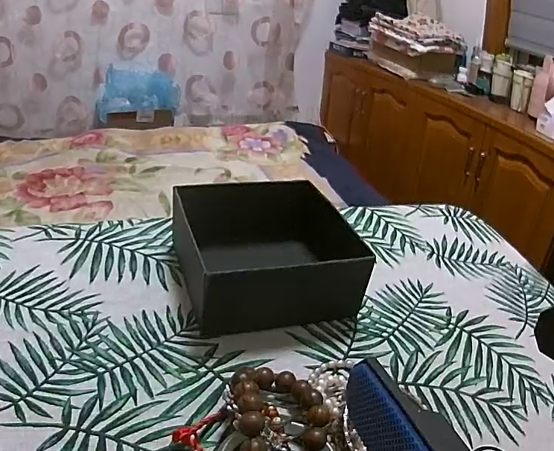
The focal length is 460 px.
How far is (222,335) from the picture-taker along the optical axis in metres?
0.32

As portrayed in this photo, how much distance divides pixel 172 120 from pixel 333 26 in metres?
1.03

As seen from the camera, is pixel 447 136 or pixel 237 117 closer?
pixel 447 136

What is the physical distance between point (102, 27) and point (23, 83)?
45.6cm

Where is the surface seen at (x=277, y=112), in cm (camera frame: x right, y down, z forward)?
(1.5, -57.1, 230.5)

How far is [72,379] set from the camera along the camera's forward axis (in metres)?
0.26

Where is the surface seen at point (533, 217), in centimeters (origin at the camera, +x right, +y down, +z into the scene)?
(82.0, -3.0, 128.3)

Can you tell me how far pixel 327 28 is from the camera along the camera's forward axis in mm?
2278

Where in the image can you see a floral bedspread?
(75, 177)

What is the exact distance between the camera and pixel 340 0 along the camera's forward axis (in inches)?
87.43

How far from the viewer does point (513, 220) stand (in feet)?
4.46

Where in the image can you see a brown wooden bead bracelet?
(277, 423)

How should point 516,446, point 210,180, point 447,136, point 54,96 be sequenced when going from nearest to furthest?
point 516,446, point 210,180, point 447,136, point 54,96

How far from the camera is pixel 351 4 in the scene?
2.14 metres

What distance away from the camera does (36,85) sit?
6.036 ft

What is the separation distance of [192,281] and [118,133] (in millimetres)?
1229

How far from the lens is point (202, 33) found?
205.0 cm

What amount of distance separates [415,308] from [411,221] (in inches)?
6.34

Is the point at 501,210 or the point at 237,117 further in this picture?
the point at 237,117
